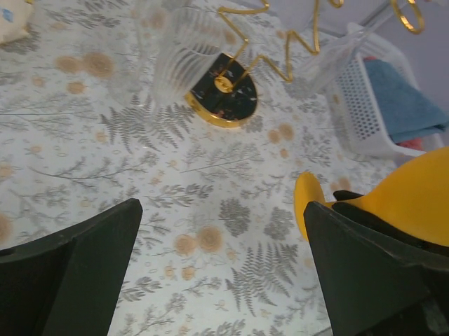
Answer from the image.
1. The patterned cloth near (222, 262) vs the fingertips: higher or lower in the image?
lower
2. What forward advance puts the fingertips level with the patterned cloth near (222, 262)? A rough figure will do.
3 inches
